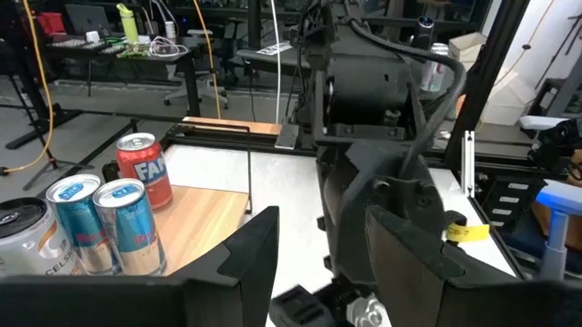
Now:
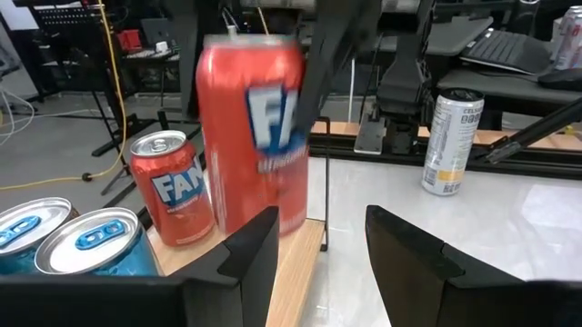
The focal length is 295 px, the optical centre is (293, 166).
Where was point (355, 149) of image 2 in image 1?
[275, 145]
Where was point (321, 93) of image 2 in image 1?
moved
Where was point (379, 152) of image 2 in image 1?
[293, 147]
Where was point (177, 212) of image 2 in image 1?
[150, 187]
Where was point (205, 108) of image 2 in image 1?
moved
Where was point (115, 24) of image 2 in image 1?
[35, 5]
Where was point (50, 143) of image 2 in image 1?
out of view
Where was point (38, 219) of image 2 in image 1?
[82, 185]
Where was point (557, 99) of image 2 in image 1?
hidden
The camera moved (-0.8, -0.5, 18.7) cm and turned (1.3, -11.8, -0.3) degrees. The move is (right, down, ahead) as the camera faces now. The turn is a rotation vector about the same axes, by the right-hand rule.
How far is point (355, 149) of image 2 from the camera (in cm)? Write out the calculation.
Match in image 1: (275, 145)
Lens distortion: small
Without the rotation = (275, 145) rotated by (-1.3, 11.8, 0.3) degrees = (336, 152)
Shift in x = 336 - 355 = -19 px
Pixels from centre = 336 - 293 = 43 px
Depth = (focal length * move right - pixels from centre * move ahead) / shift = (295 * (-0.8) - 43 * 18.7) / (-19) = (-236 - 804.1) / (-19) = -1040.1 / (-19) = 54.7 cm
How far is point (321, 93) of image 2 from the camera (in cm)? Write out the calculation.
Match in image 1: it moved, so can't triangulate
Depth by eye ~ 15.4 cm
